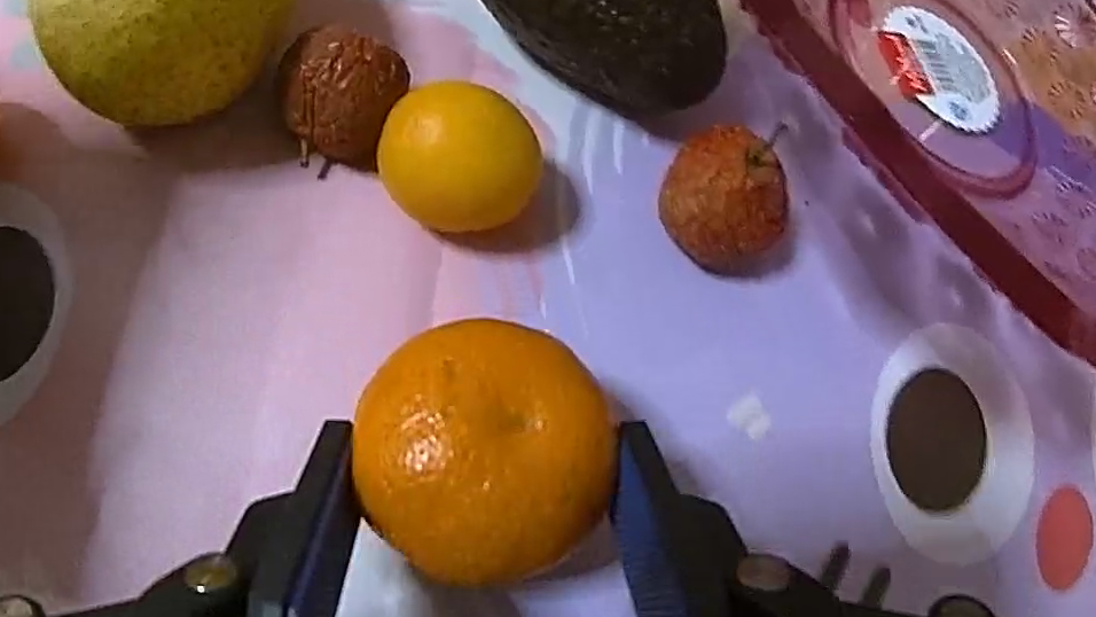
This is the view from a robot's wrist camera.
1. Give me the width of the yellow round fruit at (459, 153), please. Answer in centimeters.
Roughly 3.5 cm.
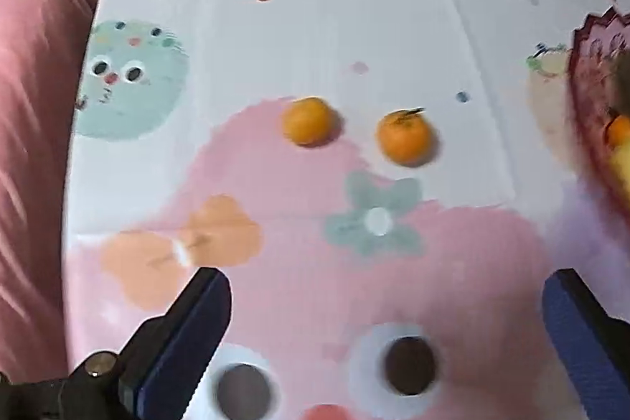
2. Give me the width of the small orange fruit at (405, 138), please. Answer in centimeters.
Roughly 4.1 cm.
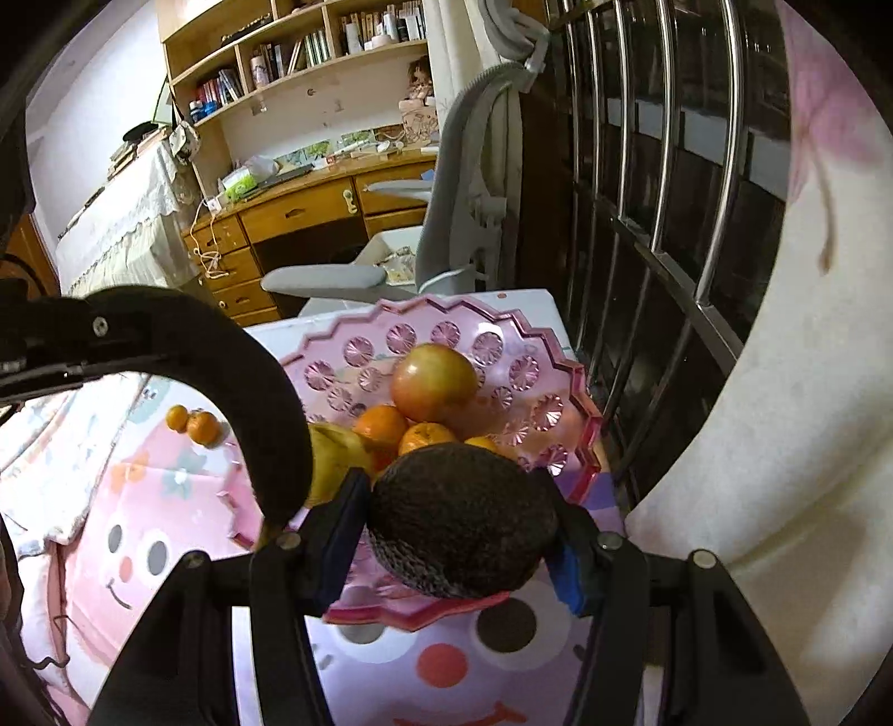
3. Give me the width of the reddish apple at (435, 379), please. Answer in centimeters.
Roughly 6.3 cm.
